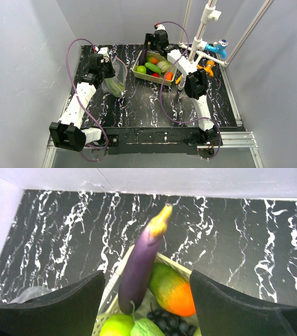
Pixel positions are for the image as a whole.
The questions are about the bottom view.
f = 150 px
Q: Can you tell me the distance from the gripper's fingers to the green apple near (117, 326)? I need it in inches.
A: 6 in
Q: For this frame, decide whether the end effector is aligned with the dark purple eggplant near (140, 263) to within 0.8 in.
A: nope
Q: tcp to the mango near (173, 291) along the approach axis, how far
I need it in inches.
A: 1 in
Q: how far is the dark purple eggplant near (140, 263) in front of gripper along the direction its pointing
I need it in inches.
A: 2 in
